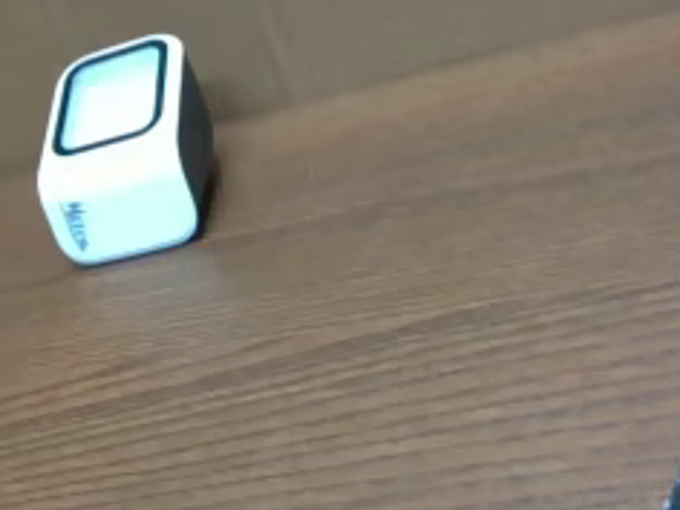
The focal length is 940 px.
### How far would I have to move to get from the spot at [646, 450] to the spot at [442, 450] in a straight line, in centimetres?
6.7 cm

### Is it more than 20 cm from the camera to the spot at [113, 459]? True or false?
true

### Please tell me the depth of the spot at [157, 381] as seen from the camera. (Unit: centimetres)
43.4 cm

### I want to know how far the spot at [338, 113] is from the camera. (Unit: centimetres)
61.6 cm

